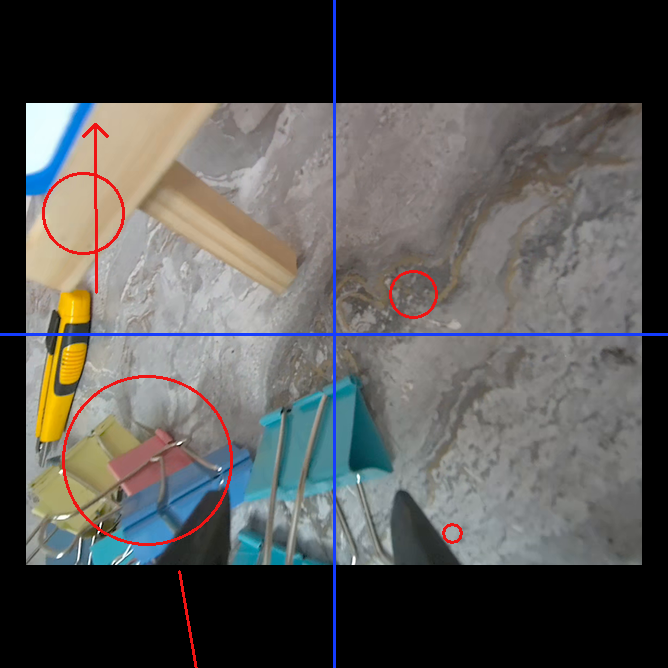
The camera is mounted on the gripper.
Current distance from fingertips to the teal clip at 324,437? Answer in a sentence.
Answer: The teal clip at 324,437 sits 3.6 cm from the gripper's fingertips.
